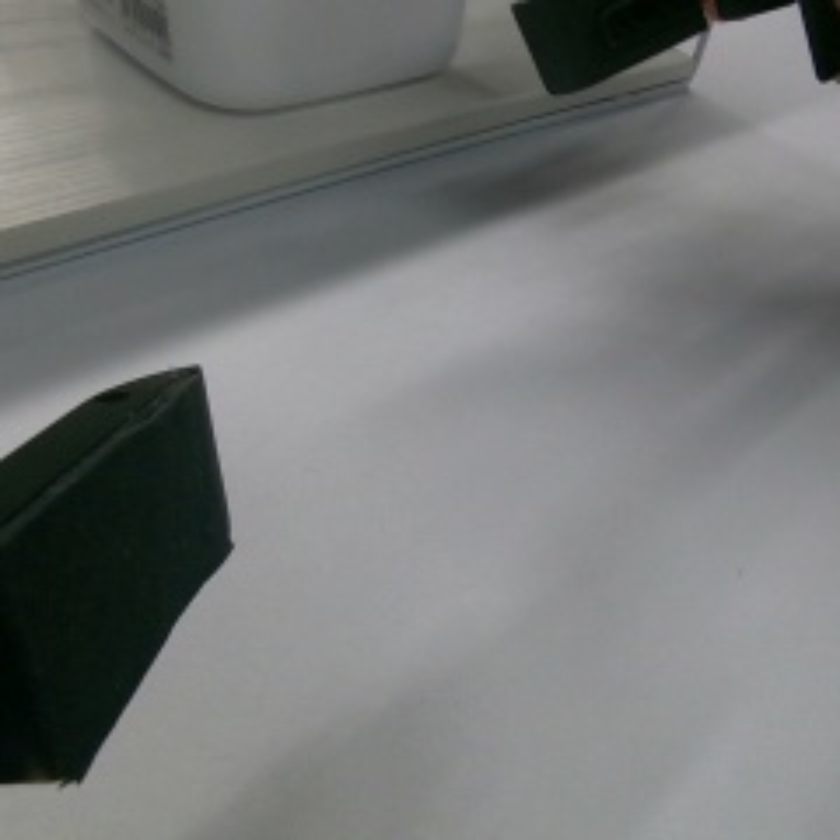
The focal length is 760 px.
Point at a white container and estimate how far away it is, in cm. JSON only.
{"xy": [253, 54], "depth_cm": 23.1}
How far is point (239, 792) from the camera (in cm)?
12.6
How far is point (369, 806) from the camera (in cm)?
12.9
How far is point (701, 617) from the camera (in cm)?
16.7
